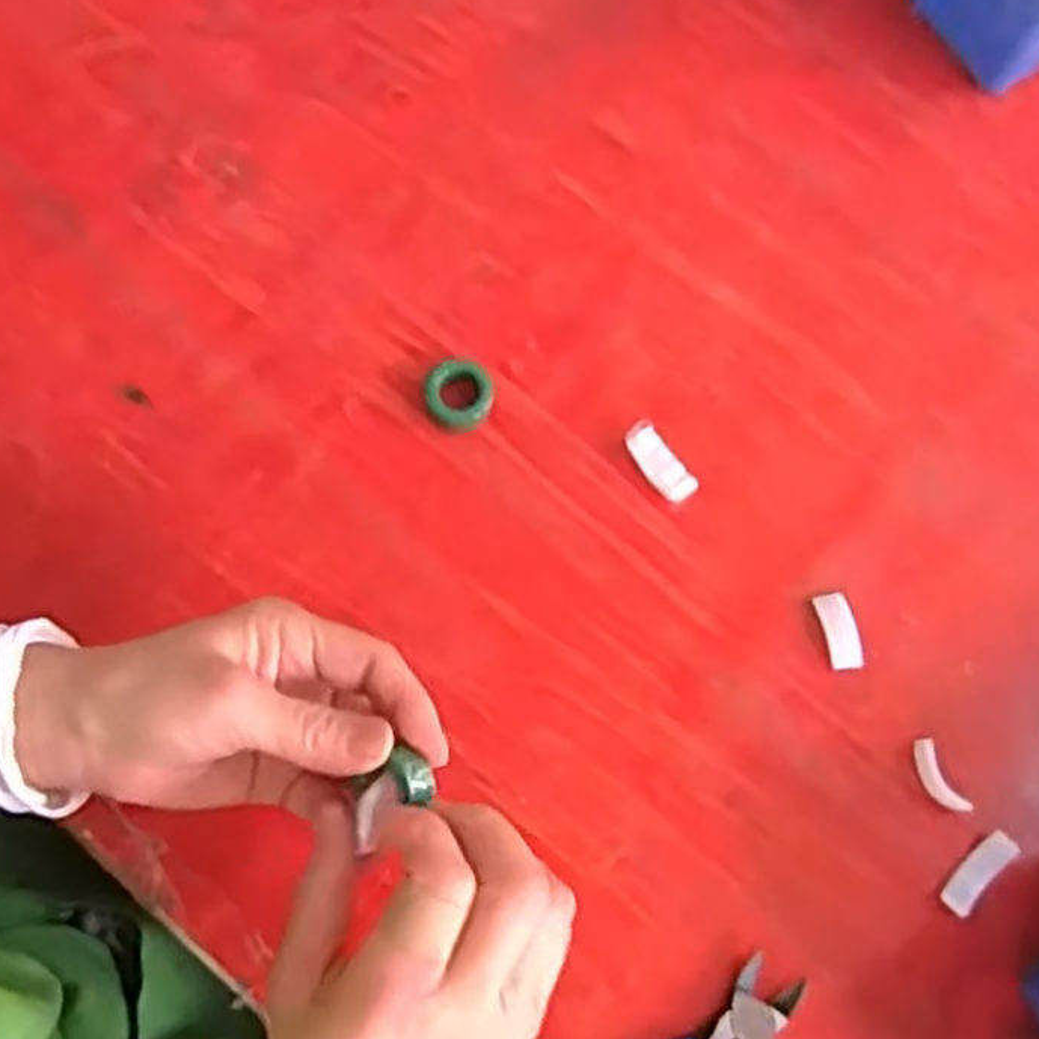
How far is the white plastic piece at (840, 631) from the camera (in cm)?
49.9
